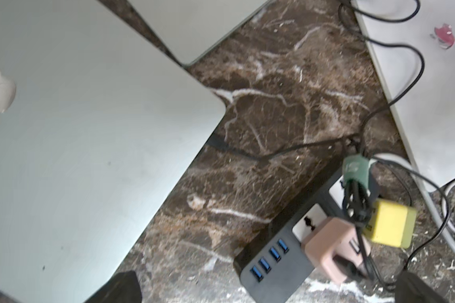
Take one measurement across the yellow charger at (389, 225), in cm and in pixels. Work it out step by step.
Real size ~ 4.1 cm
Endpoints: (384, 244), (396, 203)
Size in the image = sqrt((396 - 384)**2 + (244 - 203)**2) = 43 px
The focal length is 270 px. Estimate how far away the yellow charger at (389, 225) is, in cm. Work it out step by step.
Depth = focal length * real size / size in the image = 270 * 4.1 / 43 = 25.7 cm
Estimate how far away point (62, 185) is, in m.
0.213
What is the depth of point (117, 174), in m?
0.223
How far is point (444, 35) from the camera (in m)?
0.330
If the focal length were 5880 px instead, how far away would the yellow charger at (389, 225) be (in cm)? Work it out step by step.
Depth = focal length * real size / size in the image = 5880 * 4.1 / 43 = 560.7 cm
